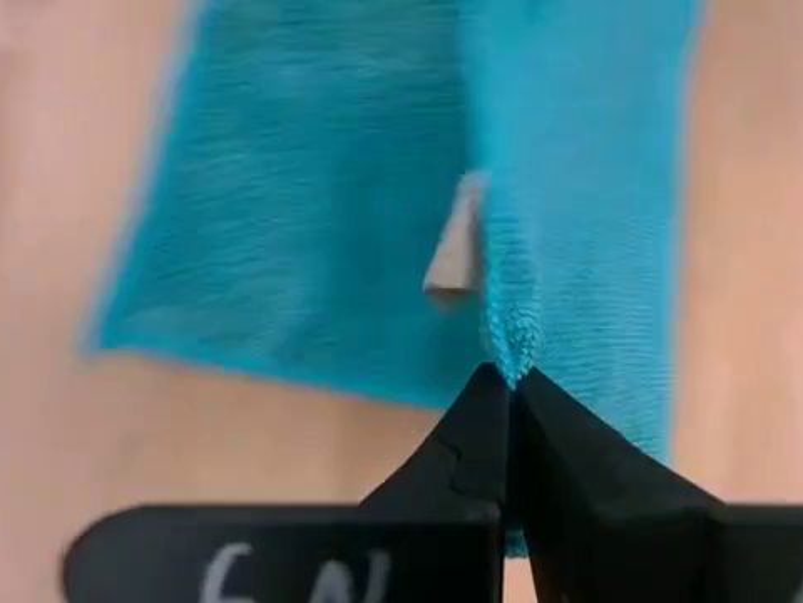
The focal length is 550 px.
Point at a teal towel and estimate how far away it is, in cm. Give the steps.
Location: (352, 99)
Opposite edges: (168, 130), (677, 227)
Span in pixels = √((677 − 168)² + (227 − 130)²) = 518 px
True span ≈ 17.1 cm
Depth = focal length × true span ÷ span in pixels = 550 × 17.1 ÷ 518 = 18.2 cm
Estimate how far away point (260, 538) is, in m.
0.034
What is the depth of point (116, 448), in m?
0.146
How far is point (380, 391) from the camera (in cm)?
16.7
